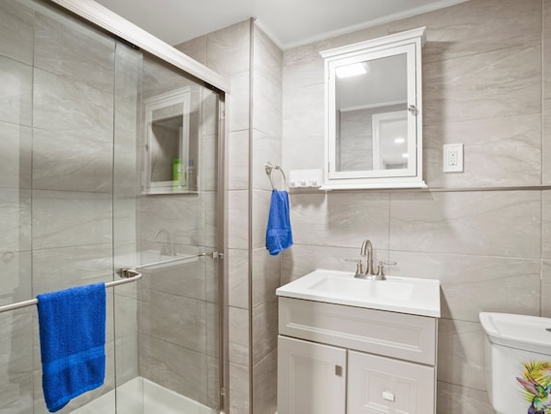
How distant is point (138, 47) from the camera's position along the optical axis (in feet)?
3.93

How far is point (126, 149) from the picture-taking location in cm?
117

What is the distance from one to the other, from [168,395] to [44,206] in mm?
965

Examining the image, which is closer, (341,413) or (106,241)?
(106,241)

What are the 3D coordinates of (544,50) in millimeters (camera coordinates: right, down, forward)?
(1187, -688, 1374)

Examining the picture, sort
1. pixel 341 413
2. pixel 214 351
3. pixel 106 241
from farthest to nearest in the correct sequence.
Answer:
pixel 214 351
pixel 341 413
pixel 106 241

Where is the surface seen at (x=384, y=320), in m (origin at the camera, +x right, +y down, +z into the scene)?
(0.44, 0.46, 1.25)

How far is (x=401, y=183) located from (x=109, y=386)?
1.53m

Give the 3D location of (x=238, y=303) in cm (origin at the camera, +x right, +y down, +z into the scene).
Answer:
(-20, 52, 164)

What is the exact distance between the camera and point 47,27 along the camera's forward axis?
3.05ft

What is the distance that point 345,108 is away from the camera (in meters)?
1.70

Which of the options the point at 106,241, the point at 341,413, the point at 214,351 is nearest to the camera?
the point at 106,241

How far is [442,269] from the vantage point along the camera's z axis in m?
1.55

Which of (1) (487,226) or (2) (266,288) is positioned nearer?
(1) (487,226)

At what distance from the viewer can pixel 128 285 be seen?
1172mm

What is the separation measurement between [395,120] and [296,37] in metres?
0.80

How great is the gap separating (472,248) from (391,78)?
937mm

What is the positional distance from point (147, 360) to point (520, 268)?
1.68m

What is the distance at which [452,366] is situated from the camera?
1512 mm

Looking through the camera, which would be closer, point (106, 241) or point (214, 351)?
point (106, 241)

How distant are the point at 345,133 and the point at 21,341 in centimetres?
162

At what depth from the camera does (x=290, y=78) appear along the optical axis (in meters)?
1.93

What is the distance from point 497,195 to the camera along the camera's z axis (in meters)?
1.45
